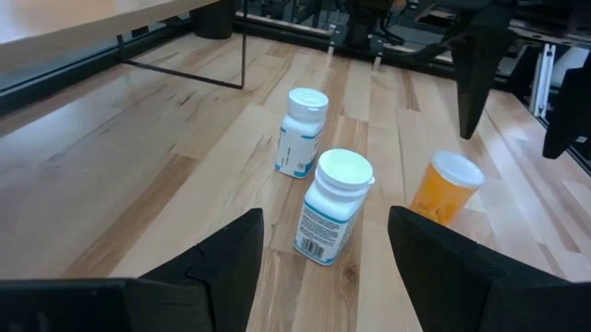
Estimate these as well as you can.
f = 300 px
(1) need width of the white bottle near x=343, y=179
Solution: Roughly 39 millimeters.
(2) What's the distance from my viewpoint to the white cap near x=454, y=167?
Solution: Roughly 256 millimeters.
(3) Distance between the white bottle near x=343, y=179 and the white cap near x=454, y=167 please
Solution: Roughly 120 millimeters.
